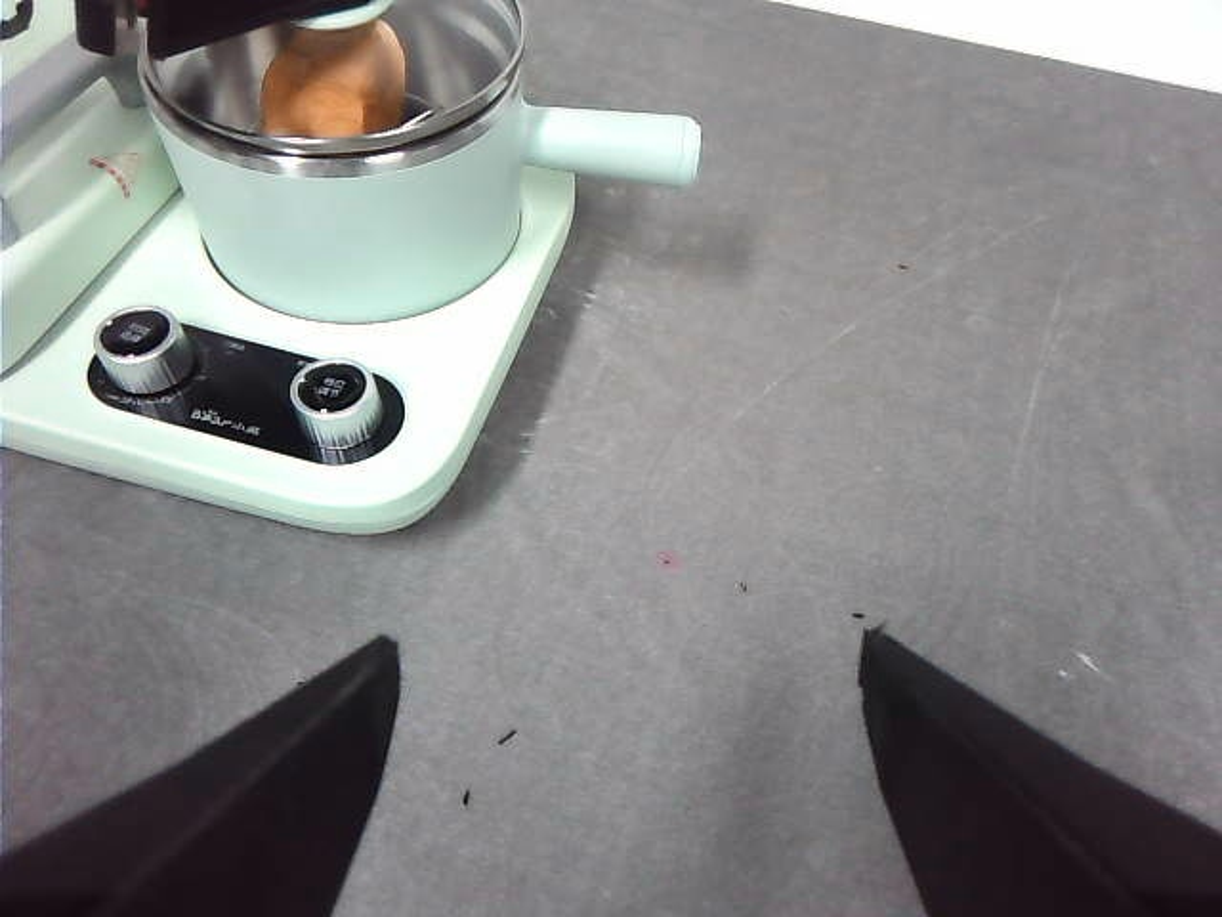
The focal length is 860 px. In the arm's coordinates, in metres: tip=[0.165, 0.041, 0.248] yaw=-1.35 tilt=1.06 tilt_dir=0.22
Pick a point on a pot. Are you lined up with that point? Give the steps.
Pot: at (371, 228)
Spot straight below the gripper: below the image
Gap right in the image ≈ -0.104 m
Gap up in the image ≈ 0.239 m
Image right, in the arm's axes = (cos(yaw), sin(yaw)) = (cos(-1.35), sin(-1.35)) = (0.219, -0.976)
Image up, in the arm's axes = (-sin(yaw), cos(yaw)) = (0.976, 0.219)
Move = gap right * image right + gap up * image up = -0.104 * (0.219, -0.976) + 0.239 * (0.976, 0.219) = (0.210, 0.154) m
Target = tip + move = (0.165, 0.041) + (0.210, 0.154) = (0.375, 0.195) m
Length of the move = sqrt(0.210^2 + 0.154^2) = 0.260 m
Lined up (within 0.02 m)? 0.260 >= 0.02, so no
